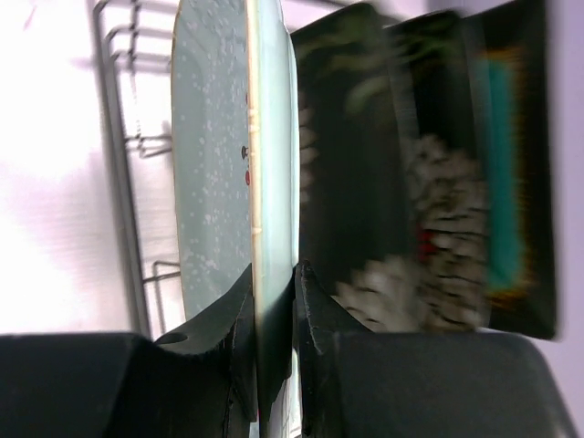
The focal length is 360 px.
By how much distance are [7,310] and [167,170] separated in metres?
0.15

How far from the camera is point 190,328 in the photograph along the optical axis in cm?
8.1

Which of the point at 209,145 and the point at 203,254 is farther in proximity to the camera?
the point at 203,254

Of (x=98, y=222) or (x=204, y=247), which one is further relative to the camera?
(x=98, y=222)

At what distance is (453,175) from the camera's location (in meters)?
0.21

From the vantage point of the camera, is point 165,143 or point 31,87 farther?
point 165,143

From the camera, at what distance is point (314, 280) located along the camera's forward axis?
0.12 metres

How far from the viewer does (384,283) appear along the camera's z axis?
0.592 feet

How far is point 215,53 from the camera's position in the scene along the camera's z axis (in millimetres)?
161

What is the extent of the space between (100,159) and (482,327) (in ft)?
0.96

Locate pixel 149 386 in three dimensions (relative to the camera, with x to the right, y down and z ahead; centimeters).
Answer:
(-1.5, 1.7, 3.7)

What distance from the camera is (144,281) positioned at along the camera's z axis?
0.979 ft

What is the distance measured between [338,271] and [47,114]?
0.782ft

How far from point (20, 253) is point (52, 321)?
0.179ft

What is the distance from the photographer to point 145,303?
0.980 feet

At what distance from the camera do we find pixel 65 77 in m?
0.27

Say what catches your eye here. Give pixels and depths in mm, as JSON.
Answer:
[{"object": "pale mint green plate", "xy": [214, 164], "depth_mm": 185}]

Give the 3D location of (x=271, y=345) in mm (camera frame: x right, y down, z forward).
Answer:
(-7, 37, 107)
